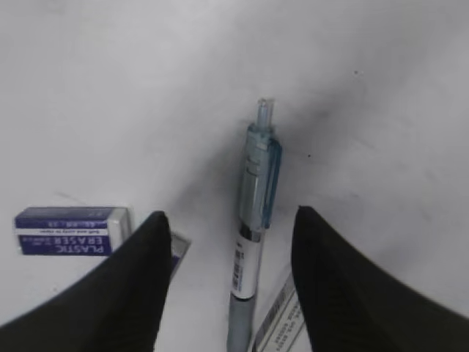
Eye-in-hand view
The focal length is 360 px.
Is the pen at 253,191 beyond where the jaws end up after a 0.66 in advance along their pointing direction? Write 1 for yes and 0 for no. 1
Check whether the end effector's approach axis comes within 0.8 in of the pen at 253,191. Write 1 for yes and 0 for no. 1
